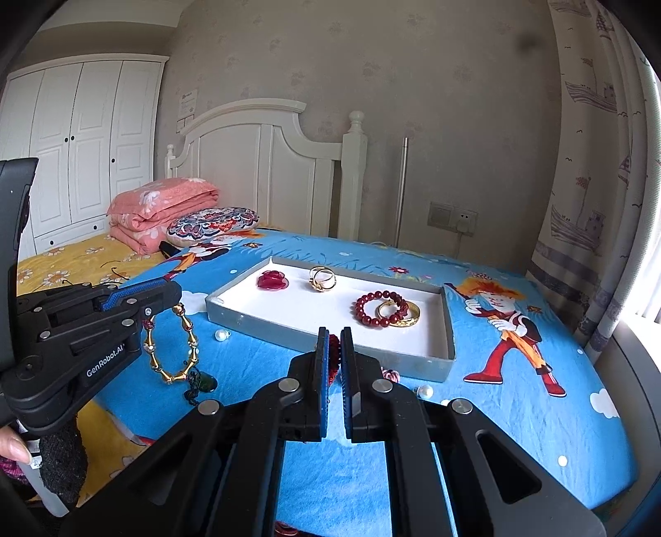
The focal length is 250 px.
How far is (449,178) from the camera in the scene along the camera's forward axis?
2.555ft

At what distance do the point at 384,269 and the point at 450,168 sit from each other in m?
0.542

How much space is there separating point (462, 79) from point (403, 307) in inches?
34.42

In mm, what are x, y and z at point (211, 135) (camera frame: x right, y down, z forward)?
(-700, -793, 1197)

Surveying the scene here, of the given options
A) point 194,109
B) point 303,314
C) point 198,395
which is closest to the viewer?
point 198,395

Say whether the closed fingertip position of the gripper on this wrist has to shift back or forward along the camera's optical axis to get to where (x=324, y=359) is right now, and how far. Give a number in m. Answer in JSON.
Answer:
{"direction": "back", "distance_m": 0.038}

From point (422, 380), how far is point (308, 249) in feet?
1.318

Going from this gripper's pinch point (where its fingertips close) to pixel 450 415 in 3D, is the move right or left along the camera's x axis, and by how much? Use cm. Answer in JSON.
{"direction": "right", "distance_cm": 3.3}

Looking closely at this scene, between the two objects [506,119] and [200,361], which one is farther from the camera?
[506,119]

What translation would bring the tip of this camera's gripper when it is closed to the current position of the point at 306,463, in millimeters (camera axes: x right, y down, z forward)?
(-20, 103, 20)

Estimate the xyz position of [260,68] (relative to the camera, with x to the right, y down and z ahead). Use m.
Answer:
(-0.379, -1.068, 0.973)

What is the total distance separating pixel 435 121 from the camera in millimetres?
731

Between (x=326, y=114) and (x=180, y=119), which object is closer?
(x=326, y=114)

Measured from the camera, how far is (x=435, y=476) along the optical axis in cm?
3.9

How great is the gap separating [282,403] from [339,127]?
1047 millimetres

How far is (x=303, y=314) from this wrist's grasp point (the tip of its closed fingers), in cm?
20.6

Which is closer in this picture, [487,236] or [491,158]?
[491,158]

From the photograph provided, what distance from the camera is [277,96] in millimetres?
982

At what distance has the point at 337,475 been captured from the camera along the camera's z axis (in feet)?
0.462

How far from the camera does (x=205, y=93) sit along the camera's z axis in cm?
120.5

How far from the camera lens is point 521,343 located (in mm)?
280

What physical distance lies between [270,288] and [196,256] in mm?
232

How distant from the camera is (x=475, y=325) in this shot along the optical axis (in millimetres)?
324

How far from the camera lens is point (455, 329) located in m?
0.317

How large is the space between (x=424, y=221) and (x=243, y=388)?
0.833m

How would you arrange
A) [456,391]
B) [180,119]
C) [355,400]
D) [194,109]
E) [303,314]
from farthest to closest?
[180,119], [194,109], [303,314], [456,391], [355,400]

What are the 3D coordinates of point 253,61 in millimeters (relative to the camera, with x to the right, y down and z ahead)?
(-429, -1148, 976)
